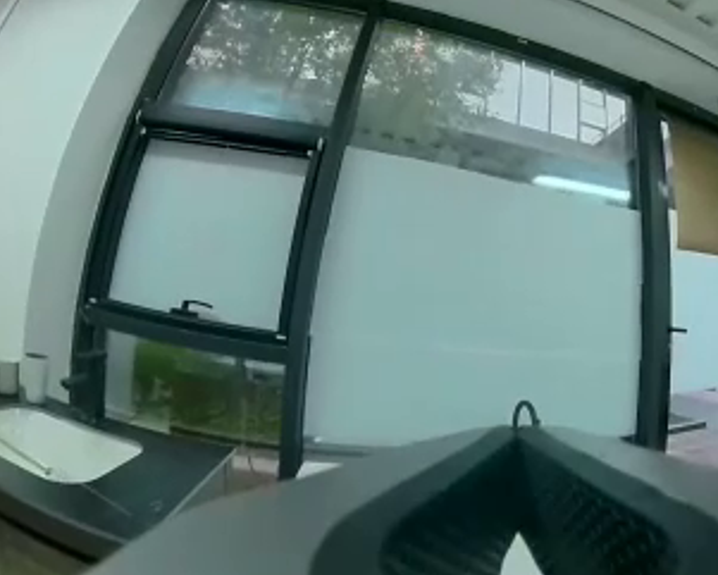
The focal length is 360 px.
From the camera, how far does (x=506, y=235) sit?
1.80m

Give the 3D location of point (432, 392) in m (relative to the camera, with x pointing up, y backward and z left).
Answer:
(-0.521, -1.757, -0.336)

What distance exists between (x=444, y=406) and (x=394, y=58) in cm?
196.6

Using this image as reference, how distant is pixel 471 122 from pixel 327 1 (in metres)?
1.18

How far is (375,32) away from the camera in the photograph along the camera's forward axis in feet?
6.32

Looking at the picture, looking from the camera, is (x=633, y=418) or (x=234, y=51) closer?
(x=633, y=418)

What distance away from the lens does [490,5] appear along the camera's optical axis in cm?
174.1

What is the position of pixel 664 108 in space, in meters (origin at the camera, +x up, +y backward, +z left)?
(1.344, -1.776, -2.127)

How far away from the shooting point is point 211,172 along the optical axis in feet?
6.28

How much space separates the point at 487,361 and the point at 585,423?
69.4 centimetres

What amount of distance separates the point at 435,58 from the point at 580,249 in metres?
1.47

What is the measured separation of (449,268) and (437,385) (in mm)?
589

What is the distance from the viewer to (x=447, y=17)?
75.13 inches

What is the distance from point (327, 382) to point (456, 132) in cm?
147.5

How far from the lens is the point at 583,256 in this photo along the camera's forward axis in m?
1.76

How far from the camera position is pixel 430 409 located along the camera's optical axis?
1750 millimetres

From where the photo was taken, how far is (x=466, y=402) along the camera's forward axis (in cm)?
174.0

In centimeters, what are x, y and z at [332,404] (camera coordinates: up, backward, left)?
(-54.8, -178.3, 14.0)

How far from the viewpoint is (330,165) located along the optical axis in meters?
1.82
